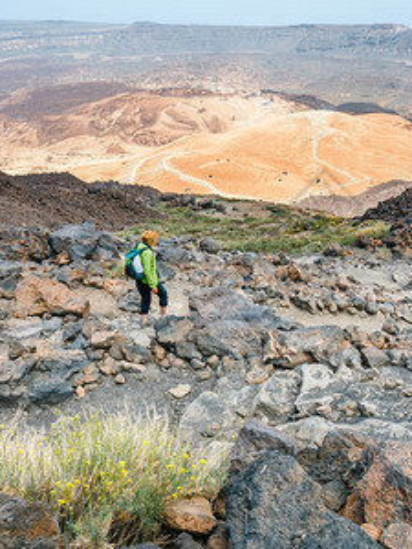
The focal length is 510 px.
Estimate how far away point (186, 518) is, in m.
2.527
